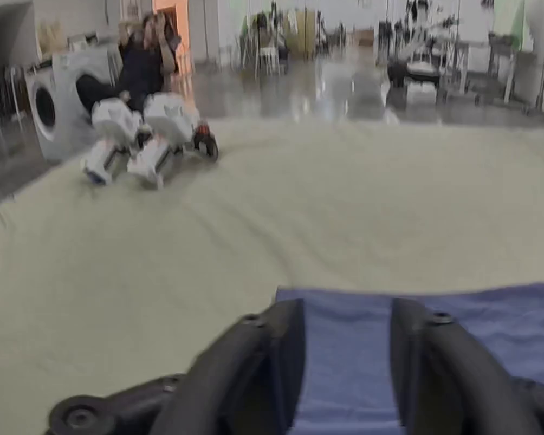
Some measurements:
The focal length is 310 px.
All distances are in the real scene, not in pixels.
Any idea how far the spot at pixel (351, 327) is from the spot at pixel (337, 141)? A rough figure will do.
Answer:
about 60 cm
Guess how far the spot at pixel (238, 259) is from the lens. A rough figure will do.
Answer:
about 45 cm
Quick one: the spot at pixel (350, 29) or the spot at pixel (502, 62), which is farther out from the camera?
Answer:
the spot at pixel (350, 29)
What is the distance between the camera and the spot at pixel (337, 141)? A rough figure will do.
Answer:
about 81 cm
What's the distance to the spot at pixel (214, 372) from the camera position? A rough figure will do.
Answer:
about 7 cm
